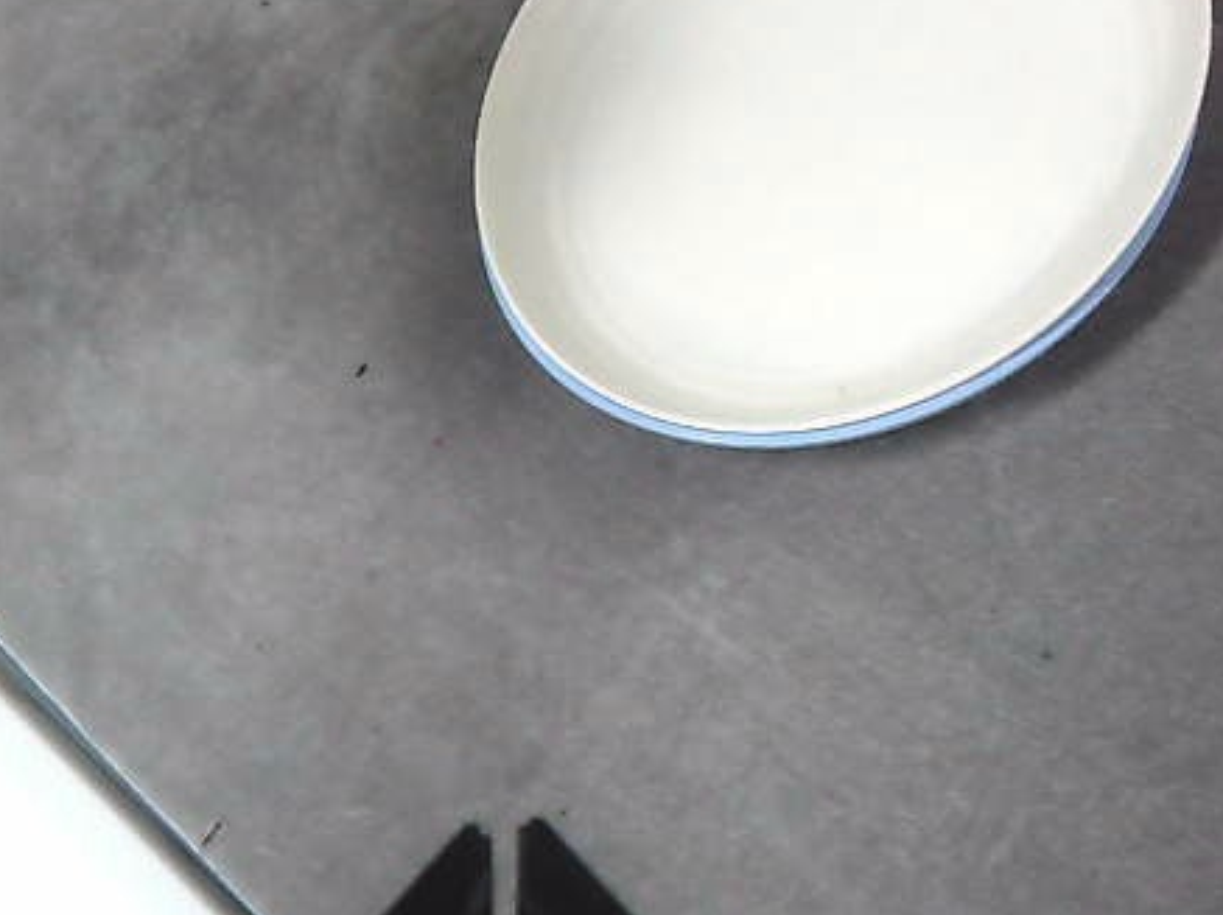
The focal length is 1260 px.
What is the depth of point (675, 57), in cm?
40.6
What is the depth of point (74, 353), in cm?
47.7
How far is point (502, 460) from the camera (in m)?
0.391
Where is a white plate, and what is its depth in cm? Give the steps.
Position in the image: (821, 152)
Edges: (477, 169), (1179, 169)
Size in the image = 1179 - 477 = 702 px
True size ~ 19.7 cm
Depth = focal length * true size / size in the image = 1260 * 19.7 / 702 = 35.4 cm
